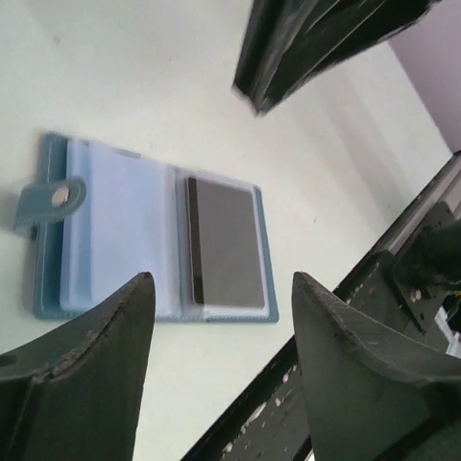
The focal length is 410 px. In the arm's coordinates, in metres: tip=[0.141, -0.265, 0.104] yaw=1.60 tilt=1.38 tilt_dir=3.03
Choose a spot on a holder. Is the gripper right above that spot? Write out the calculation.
Holder: pixel (105, 231)
Going straight down, the gripper lands at: (113, 329)
Error right in the image ≈ -0.015 m
Error up in the image ≈ 0.049 m
Image right, in the arm's axes = (cos(yaw), sin(yaw)) = (cos(1.60), sin(1.60)) = (-0.029, 1.000)
Image up, in the arm's axes = (-sin(yaw), cos(yaw)) = (-1.000, -0.029)
Move = error right × image right + error up × image up = -0.015 × (-0.029, 1.000) + 0.049 × (-1.000, -0.029) = (-0.049, -0.016) m
New position = tip + move = (0.141, -0.265) + (-0.049, -0.016) = (0.092, -0.281) m
Length of the move = √((-0.049)² + (-0.016)²) = 0.052 m
Lined up (within 0.02 m)? 0.052 ≥ 0.02, so no
